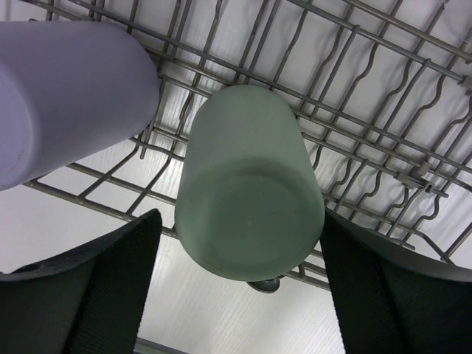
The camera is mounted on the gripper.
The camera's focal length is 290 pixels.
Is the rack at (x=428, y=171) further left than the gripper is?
No.

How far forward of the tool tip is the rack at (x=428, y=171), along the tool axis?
The fingertips would draw level with the rack at (x=428, y=171) after a forward move of 8.0 cm.

